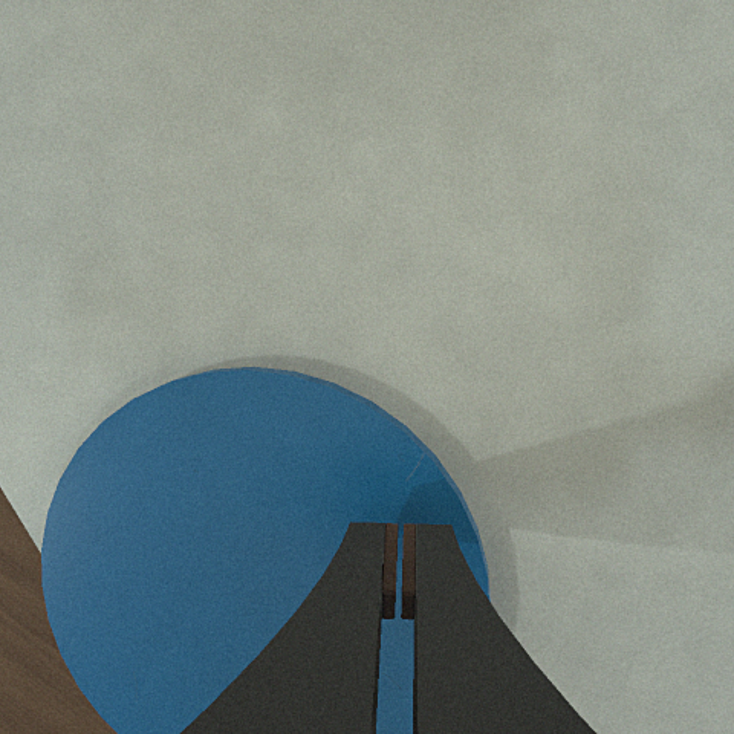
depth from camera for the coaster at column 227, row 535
13.7 cm from the camera.
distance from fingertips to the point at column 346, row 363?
3.4 cm.
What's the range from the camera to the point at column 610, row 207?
Roughly 12.1 cm from the viewpoint.
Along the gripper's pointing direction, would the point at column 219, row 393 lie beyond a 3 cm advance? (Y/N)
N
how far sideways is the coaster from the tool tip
About 3.5 cm to the left.
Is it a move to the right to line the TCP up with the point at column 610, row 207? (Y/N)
Y
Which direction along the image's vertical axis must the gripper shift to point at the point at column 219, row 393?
Go up.
